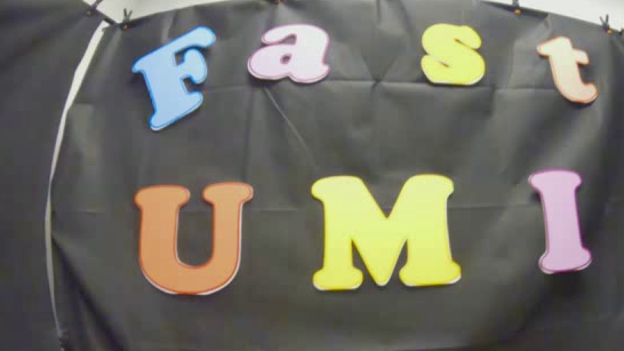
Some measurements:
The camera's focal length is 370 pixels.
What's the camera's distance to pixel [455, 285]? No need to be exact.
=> 0.77 m
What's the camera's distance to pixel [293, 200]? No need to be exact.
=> 0.89 m
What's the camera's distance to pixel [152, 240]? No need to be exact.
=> 0.86 m
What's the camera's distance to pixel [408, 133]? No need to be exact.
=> 0.94 m
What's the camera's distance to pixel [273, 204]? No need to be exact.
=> 0.89 m
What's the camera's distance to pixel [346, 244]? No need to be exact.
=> 0.84 m
